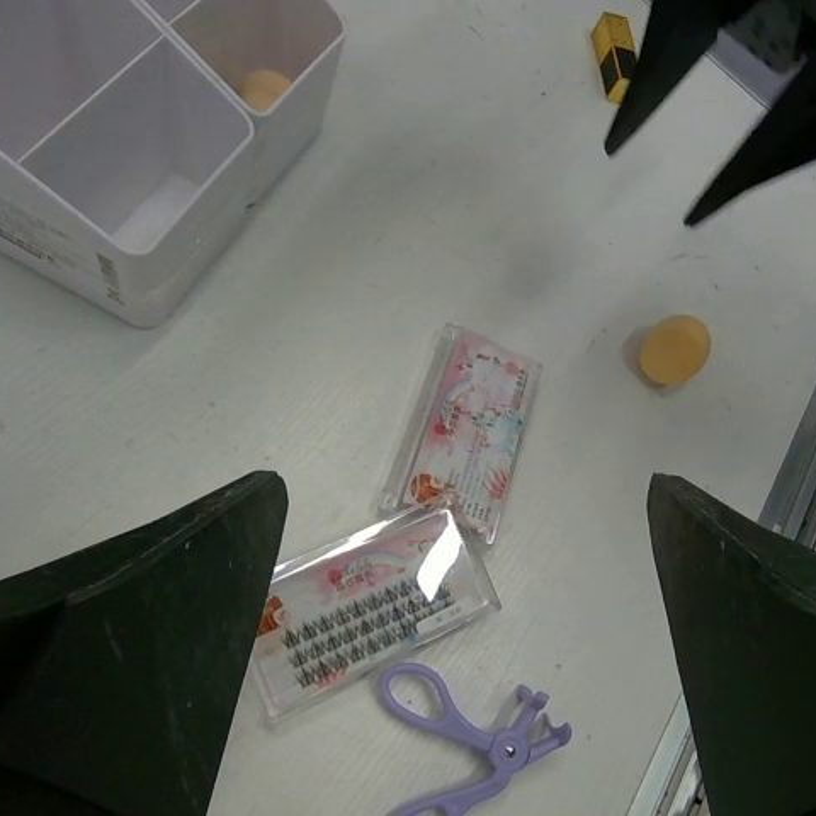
Q: fingertips to the box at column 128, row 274 under 6.4 inches? (yes/no)
A: No
Q: How much reach is still needed along the approach axis to get level with the packets?
A: About 1.8 inches
Q: For alignment with the packets, what lateral step should the arm take?
A: Left 2.1 inches
